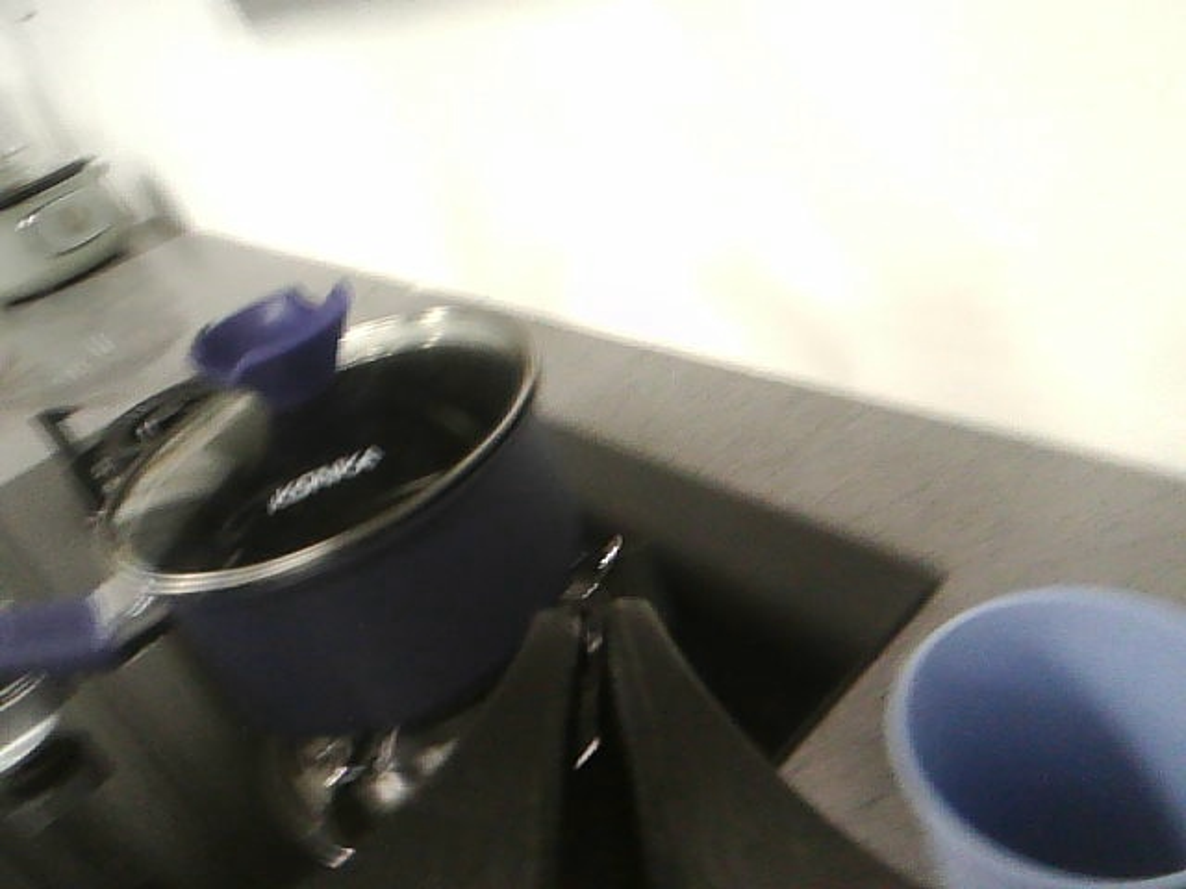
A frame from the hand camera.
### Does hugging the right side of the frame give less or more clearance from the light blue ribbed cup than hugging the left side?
less

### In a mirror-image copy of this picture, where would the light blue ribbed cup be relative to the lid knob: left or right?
left

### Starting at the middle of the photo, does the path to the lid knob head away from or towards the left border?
towards

